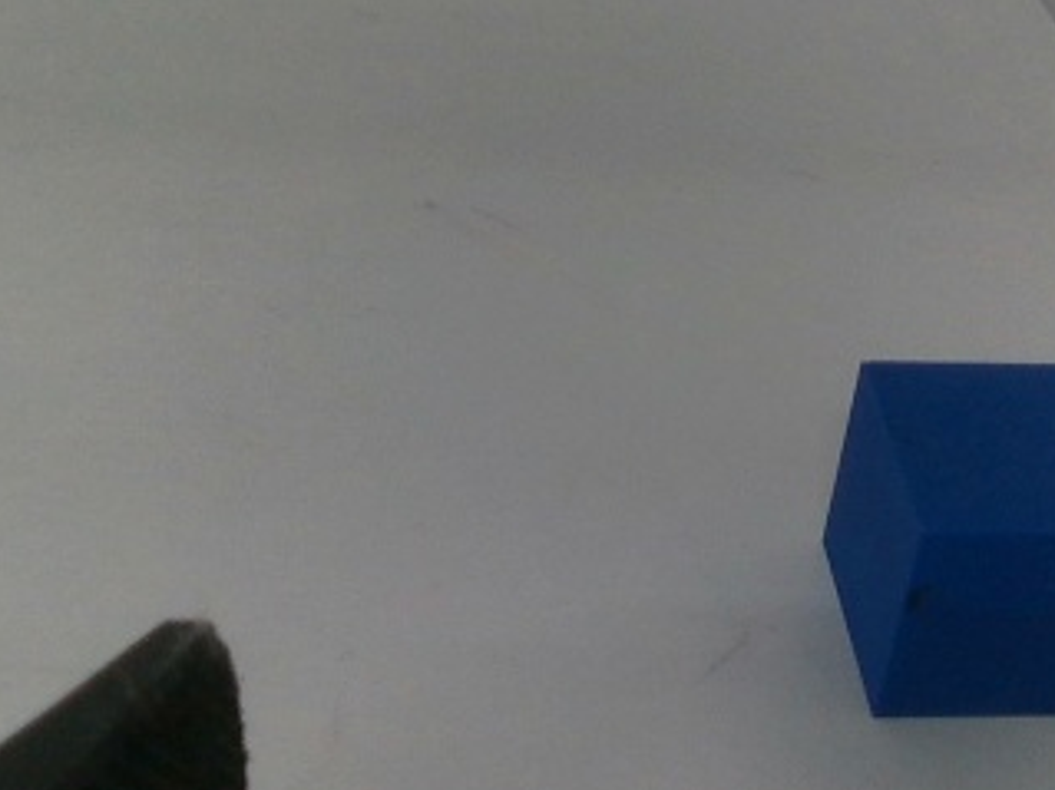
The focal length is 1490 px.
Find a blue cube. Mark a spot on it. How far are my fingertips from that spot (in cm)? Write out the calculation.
Where the fingertips would meet: at (709, 719), depth ~ 11.9 cm
Blue cube: at (997, 540), depth ~ 27.1 cm
Ahead = object depth - fingertip depth = 27.1 - 11.9 = 15.2 cm
Right of the fingertips ~ 6.1 cm
Down from the fingertips ~ 0.8 cm
Straight-line distance = sqrt(ahead**2 + right**2 + down**2) = sqrt(15.2**2 + 6.1**2 + 0.8**2) = 16.4 cm
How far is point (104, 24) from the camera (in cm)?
51.3
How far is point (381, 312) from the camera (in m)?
0.396
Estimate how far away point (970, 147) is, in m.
0.507
